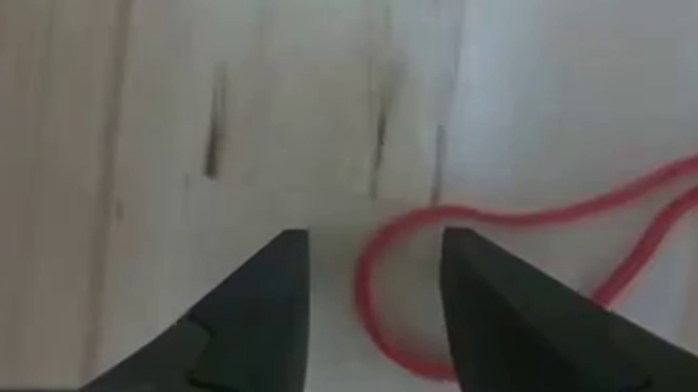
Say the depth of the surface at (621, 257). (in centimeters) 12 cm
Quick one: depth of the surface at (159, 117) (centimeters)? 11 cm
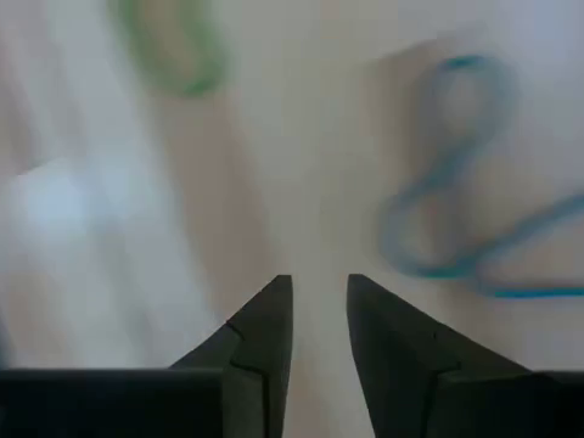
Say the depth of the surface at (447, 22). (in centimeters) 12 cm
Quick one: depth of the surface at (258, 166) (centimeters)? 15 cm
